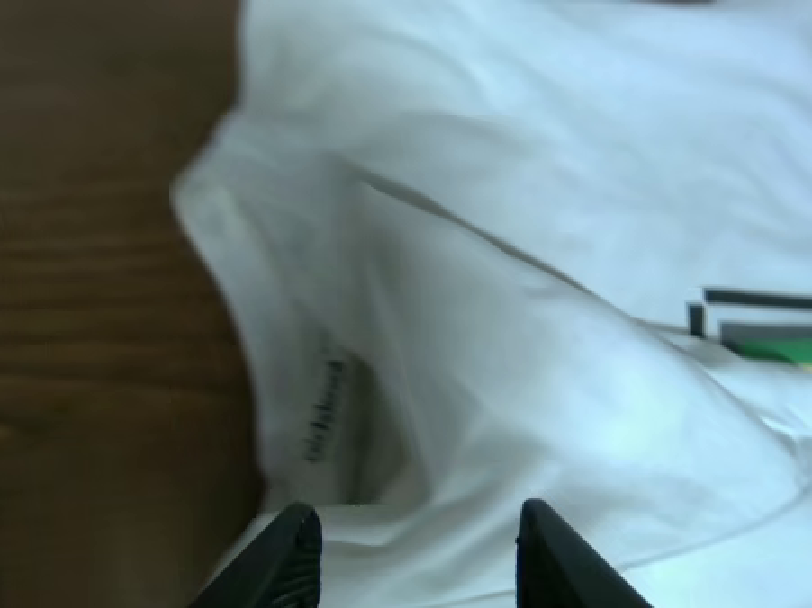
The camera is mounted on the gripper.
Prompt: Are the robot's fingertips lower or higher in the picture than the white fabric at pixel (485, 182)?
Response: Lower.

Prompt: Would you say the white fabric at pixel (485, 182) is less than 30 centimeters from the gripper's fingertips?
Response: Yes.

